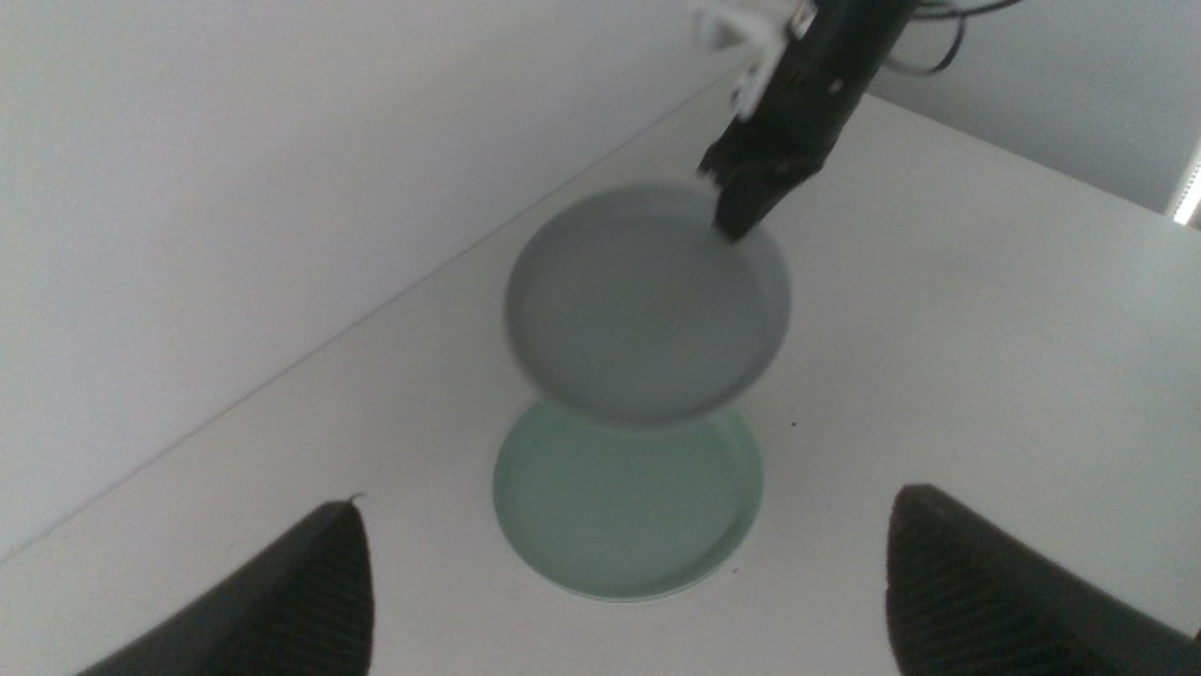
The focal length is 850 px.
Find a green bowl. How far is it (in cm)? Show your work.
Position in the image: (629, 517)
Endpoints: (494, 496), (757, 510)
Apparent span = √((757 − 494)² + (510 − 496)²) = 263 px
Physical span ≈ 18.2 cm
Depth = focal length × physical span ÷ apparent span = 850 × 18.2 ÷ 263 = 58.8 cm
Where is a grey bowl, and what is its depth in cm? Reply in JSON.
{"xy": [646, 308], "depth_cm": 54.5}
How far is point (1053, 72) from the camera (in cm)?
83.2
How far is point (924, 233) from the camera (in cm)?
71.1
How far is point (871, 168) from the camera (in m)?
0.775
